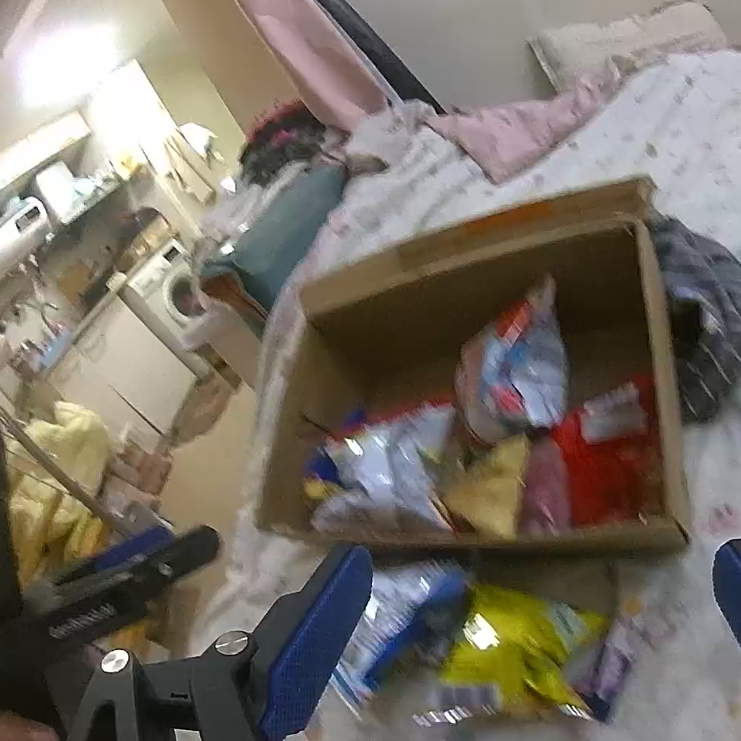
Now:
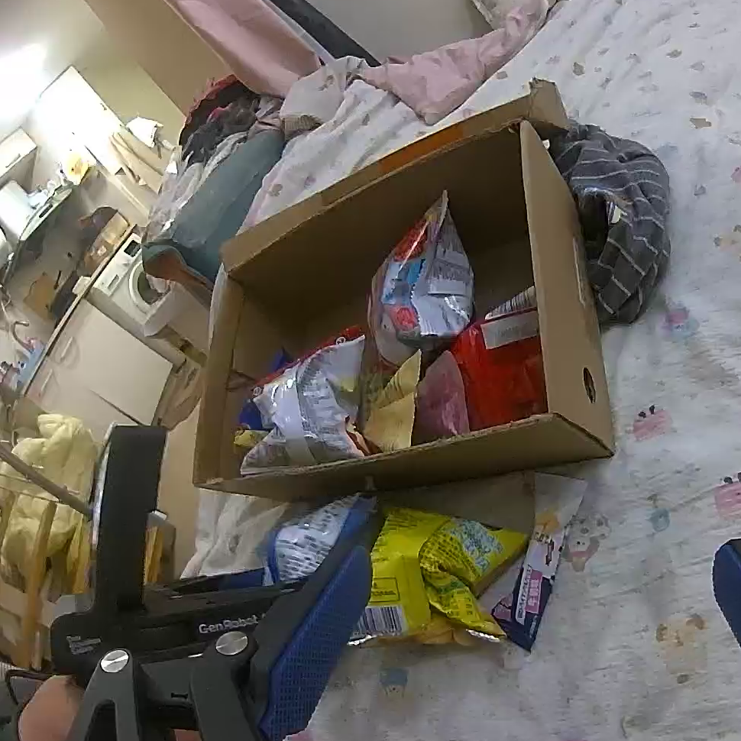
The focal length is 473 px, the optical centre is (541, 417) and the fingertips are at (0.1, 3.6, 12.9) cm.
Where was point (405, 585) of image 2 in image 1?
[503, 665]
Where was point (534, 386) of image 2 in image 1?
[627, 480]
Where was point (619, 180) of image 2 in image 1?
[710, 286]
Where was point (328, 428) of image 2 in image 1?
[416, 496]
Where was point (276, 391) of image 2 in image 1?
[364, 451]
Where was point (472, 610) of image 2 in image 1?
[561, 688]
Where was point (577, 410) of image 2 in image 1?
[679, 513]
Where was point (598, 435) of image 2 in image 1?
[688, 534]
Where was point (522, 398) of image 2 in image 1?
[613, 490]
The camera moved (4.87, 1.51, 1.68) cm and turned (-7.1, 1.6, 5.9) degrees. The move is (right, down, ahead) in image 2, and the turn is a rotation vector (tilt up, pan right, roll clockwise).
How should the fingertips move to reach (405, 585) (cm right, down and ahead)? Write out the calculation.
In image 1: (503, 665)
Lens distortion: too large to triangulate
Depth by eye ≈ 19.7 cm
Right of the camera ≈ -6.1 cm
Down from the camera ≈ 7.6 cm
From the fingertips = (right, down, depth) − fingertips = (-6.1, 7.6, 19.7) − (0.1, 3.6, 12.9) = (-6.2, 4.0, 6.8) cm
Would closing now pinch that exact spot? no
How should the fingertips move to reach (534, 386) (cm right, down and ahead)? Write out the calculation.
In image 1: (627, 480)
Lens distortion: small
With the camera's turn undone = (627, 480) rotated by (7.1, -1.6, -5.9) degrees = (616, 413)
Parallax in x = 616 − 534 = 82 px
Pixels from centre = 616 − 541 = 75 px
Depth = (focal length × move right − pixels from centre × move ahead) / parallax = (473 × 4.87 − 75 × 1.68) / 82 = (2303.51 − 126) / 82 = 2177.51 / 82 = 26.6 cm
Right of the camera = (x − centre x) × depth / focal length = (534 − 541) × 26.6 / 473 = -0.4 cm
Down from the camera = (y − centre y) × depth / focal length = (386 − 417) × 26.6 / 473 = -1.7 cm
From the fingertips = (right, down, depth) − fingertips = (-0.4, -1.7, 26.6) − (0.1, 3.6, 12.9) = (-0.5, -5.3, 13.7) cm
Would closing now pinch that exact spot? no
